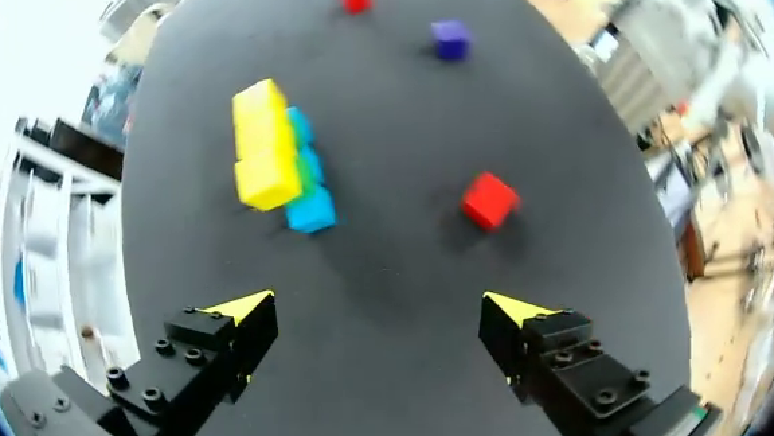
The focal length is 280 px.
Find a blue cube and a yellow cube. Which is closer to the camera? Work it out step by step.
Blue cube: at (300, 120), depth ≈ 25.8 cm
Yellow cube: at (266, 176), depth ≈ 16.9 cm
Compare the depths: 16.9 < 25.8
Closer to the camera: yellow cube
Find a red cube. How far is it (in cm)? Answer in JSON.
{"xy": [488, 201], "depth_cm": 19.9}
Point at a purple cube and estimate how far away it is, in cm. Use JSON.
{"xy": [452, 38], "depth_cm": 24.4}
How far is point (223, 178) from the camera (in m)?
0.285
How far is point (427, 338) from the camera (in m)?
0.206
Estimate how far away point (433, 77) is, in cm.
27.0
